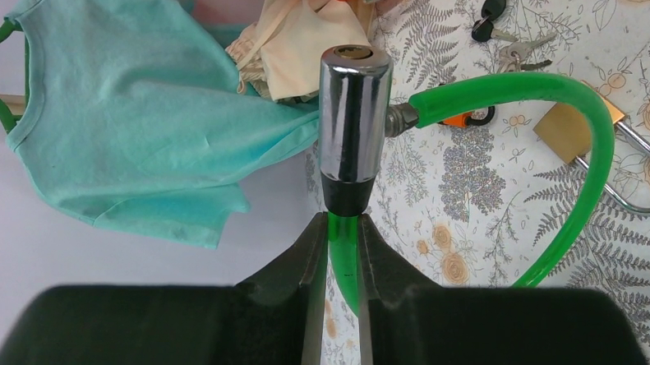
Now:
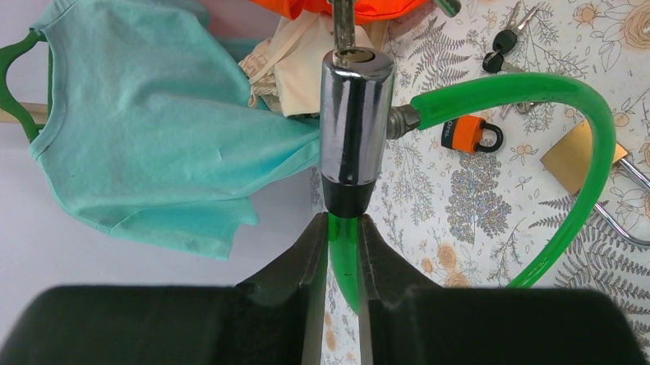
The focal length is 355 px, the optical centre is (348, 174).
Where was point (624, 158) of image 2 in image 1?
[622, 121]
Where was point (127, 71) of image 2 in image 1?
[109, 59]
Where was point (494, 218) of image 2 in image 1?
[488, 194]
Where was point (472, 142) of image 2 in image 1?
[464, 116]
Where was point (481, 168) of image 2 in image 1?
[473, 143]
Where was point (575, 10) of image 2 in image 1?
out of view
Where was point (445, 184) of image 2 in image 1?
[438, 162]
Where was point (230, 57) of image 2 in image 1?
[216, 43]
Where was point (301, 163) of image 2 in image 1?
[291, 147]
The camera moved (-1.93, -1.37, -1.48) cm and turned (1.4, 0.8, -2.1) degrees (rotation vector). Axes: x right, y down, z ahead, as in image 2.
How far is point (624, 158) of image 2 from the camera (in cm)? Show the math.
Match in image 1: (622, 121)
Lens distortion: small
Without the rotation = (622, 121) rotated by (-1.4, -0.8, 2.1) degrees = (615, 140)
Disparity in y = 140 − 158 = -18 px
Pixels from centre = 140 − 174 = -34 px
Depth = (focal length × move down − pixels from centre × move ahead) / disparity = (355 × (-1.37) − (-34) × (-1.48)) / (-18) = (-486.35 − 50.32) / (-18) = -536.67 / (-18) = 29.8 cm
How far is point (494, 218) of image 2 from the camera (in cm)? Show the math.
Match in image 1: (488, 194)
Lens distortion: small
Without the rotation = (488, 194) rotated by (-1.4, -0.8, 2.1) degrees = (482, 208)
Disparity in x = 482 − 494 = -12 px
Pixels from centre = 482 − 348 = 134 px
Depth = (focal length × move right − pixels from centre × move ahead) / disparity = (355 × (-1.93) − 134 × (-1.48)) / (-12) = (-685.15 − (-198.32)) / (-12) = -486.83 / (-12) = 40.6 cm
